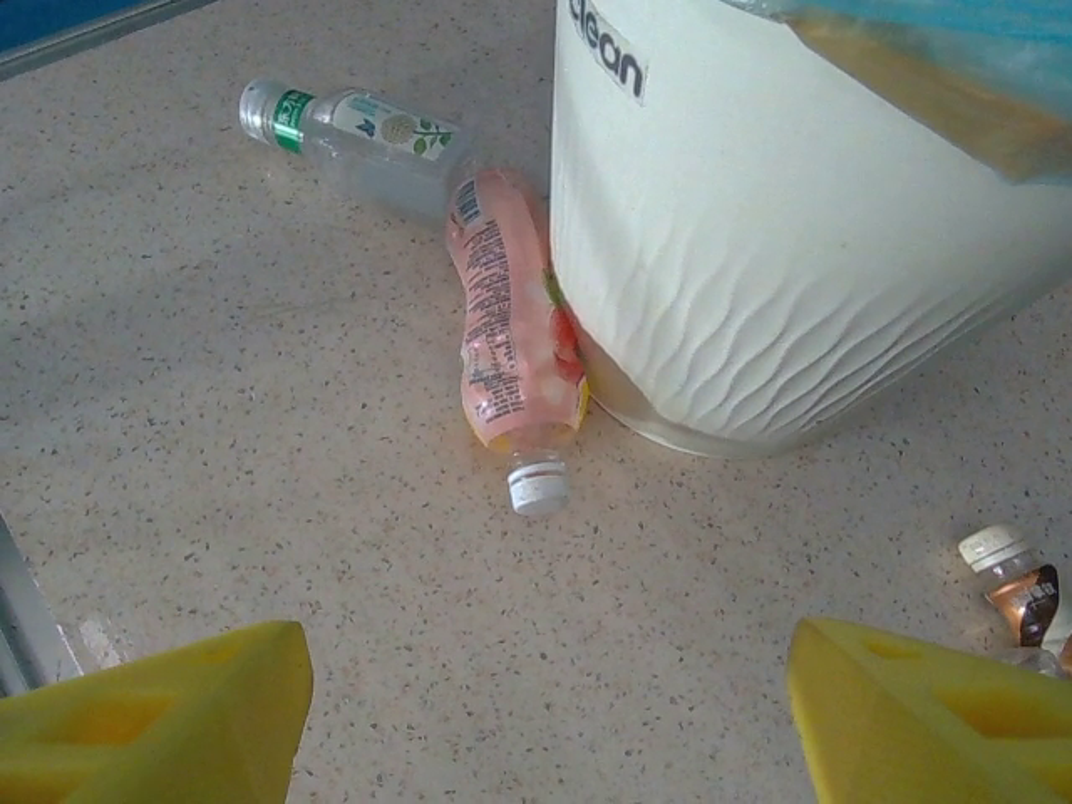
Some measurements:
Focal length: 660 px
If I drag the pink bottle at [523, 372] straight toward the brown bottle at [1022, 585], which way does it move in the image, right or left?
Right
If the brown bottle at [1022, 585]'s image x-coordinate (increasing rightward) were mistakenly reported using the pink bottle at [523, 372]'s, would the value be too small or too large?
Too small
